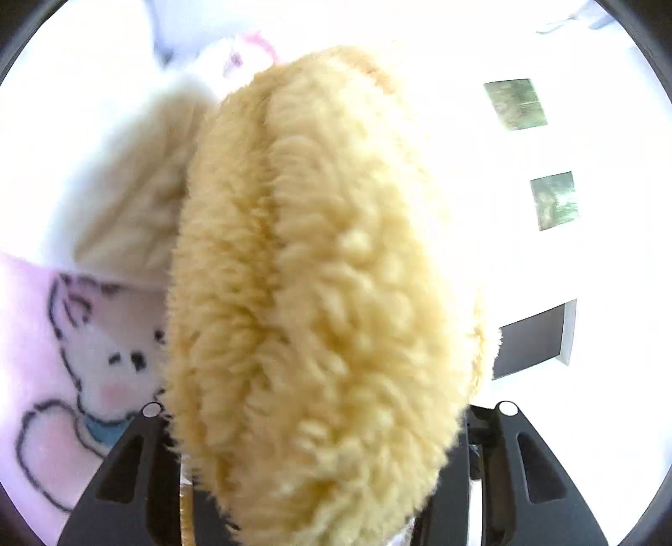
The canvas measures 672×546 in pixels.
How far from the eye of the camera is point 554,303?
5.154ft

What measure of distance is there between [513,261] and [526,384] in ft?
4.228

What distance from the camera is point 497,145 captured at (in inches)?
51.58

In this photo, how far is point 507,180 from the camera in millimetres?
1380

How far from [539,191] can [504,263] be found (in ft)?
2.020

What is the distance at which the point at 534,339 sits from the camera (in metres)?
1.834

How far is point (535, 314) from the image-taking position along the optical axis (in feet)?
5.705

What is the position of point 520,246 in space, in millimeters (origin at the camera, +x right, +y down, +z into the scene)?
(1360, -234, 1509)

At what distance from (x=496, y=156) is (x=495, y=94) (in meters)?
0.478

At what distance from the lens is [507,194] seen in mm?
1412

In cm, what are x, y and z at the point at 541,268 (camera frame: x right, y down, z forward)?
(160.2, -7.6, 151.2)

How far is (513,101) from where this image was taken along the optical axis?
1136mm

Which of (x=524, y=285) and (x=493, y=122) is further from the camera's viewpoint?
(x=524, y=285)

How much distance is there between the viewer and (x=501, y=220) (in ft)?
4.889

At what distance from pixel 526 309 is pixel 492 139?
134.7cm

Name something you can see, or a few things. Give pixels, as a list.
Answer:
- pink sheet (38, 378)
- bright white wall (608, 294)
